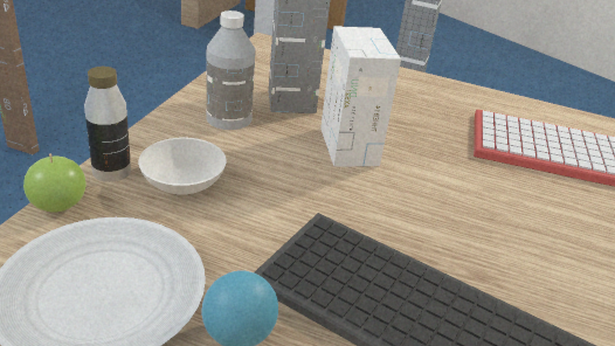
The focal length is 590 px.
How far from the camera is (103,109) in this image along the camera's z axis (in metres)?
0.652

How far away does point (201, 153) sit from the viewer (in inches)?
29.28

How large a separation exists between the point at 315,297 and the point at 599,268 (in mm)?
338

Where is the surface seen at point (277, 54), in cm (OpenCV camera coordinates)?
(-4.3, -16.9, 83.0)

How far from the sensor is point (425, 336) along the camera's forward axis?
0.539 m

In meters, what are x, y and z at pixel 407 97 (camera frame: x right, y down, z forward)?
(0.165, -0.125, 0.970)

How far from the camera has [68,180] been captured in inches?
24.66

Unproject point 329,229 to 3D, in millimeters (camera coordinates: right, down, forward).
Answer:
(24, 62, 652)

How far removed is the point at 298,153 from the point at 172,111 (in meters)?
0.204

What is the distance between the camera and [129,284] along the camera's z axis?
1.877 ft

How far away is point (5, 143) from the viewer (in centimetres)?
219.3

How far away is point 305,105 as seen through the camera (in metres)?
0.884

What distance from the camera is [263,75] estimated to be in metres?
0.985

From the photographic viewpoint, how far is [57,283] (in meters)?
0.564
